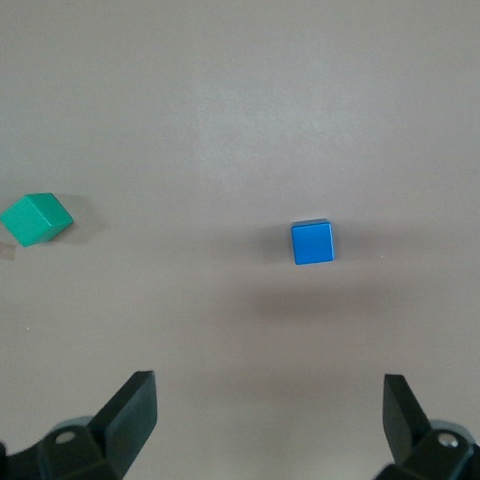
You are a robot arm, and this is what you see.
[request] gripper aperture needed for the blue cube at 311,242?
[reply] approximately 0.051 metres
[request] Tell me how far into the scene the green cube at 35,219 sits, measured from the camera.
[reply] approximately 0.475 metres
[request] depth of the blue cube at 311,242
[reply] approximately 0.486 metres
